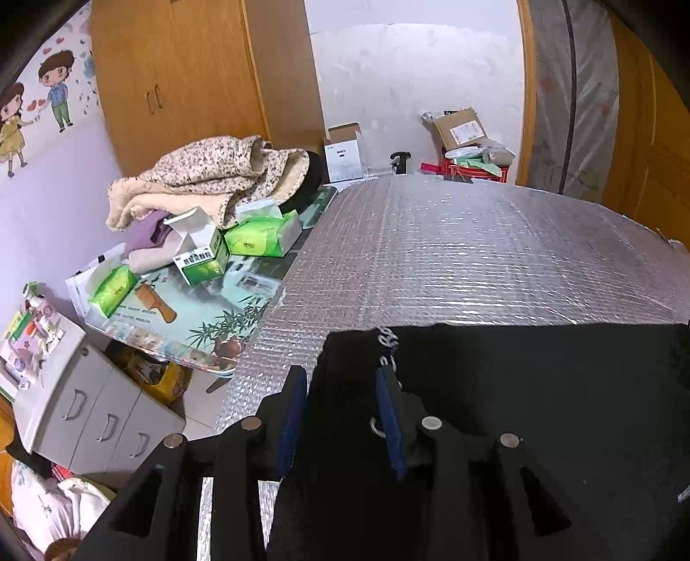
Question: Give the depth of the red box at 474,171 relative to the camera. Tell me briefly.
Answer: Its depth is about 82 centimetres.

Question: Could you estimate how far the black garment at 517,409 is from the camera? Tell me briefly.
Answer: Depth: 11 centimetres.

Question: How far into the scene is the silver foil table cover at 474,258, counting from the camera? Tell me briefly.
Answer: I'd say 23 centimetres.

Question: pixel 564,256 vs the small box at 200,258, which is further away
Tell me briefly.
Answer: The small box at 200,258 is the more distant one.

